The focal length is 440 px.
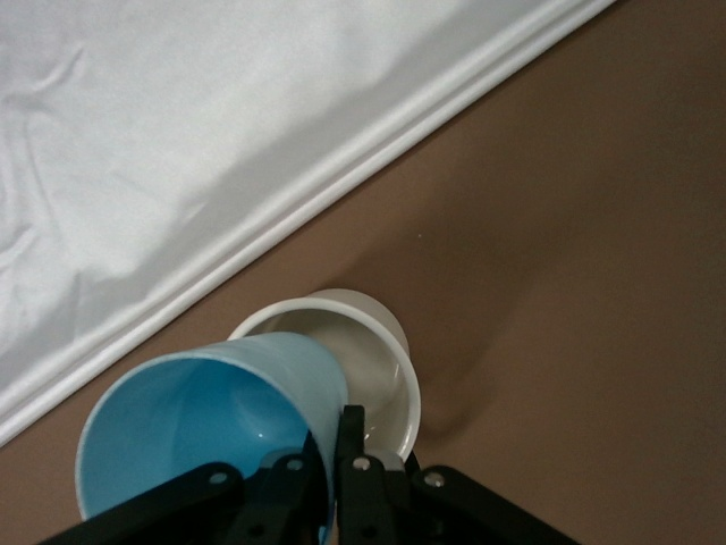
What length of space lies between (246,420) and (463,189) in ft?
0.565

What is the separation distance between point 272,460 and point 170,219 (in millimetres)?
199

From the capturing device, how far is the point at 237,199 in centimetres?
26.9

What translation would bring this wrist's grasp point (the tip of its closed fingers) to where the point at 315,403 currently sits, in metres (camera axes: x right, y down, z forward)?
(-0.005, -0.023, -0.029)

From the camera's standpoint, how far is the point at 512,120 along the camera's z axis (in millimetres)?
253

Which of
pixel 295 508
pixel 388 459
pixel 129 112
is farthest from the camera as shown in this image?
pixel 129 112

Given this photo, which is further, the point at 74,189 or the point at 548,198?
the point at 74,189

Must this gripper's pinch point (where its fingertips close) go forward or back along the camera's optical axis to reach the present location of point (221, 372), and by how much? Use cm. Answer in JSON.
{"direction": "forward", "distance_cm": 2.4}

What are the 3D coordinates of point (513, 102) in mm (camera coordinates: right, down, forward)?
(85, -101, 253)

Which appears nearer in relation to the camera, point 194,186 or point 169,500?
point 169,500

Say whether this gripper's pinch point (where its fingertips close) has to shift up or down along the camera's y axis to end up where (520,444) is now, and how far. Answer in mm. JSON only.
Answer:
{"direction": "down", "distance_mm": 40}

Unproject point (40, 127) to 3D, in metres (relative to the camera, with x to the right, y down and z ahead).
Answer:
(-0.210, -0.096, 0.280)

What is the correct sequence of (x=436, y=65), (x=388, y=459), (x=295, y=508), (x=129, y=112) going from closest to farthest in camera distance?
(x=295, y=508) → (x=388, y=459) → (x=436, y=65) → (x=129, y=112)

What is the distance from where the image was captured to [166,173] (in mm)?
274

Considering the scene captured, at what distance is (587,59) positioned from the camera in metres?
0.247

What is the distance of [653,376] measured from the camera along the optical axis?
256mm

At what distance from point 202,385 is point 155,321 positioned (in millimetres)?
119

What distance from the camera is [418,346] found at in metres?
0.268

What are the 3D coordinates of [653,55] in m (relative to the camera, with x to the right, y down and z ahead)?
(0.161, -0.124, 0.244)

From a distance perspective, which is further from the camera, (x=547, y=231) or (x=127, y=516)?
(x=547, y=231)

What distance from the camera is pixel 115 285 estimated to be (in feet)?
0.918

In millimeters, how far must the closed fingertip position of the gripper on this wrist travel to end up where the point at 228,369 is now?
62

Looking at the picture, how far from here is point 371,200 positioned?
0.264m

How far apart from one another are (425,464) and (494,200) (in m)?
0.167

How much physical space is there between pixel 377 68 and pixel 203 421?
0.210m

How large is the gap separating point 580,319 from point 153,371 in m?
0.227

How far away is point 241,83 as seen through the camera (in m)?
0.266
